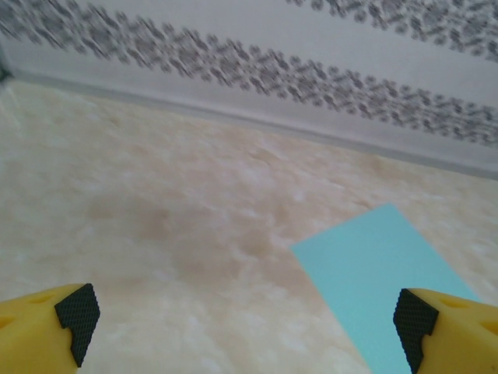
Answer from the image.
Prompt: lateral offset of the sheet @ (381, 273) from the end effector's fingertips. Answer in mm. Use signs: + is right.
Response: 162

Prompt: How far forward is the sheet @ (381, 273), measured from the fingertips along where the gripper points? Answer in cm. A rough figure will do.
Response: 22

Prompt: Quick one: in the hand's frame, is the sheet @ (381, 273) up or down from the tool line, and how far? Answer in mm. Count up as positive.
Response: -177

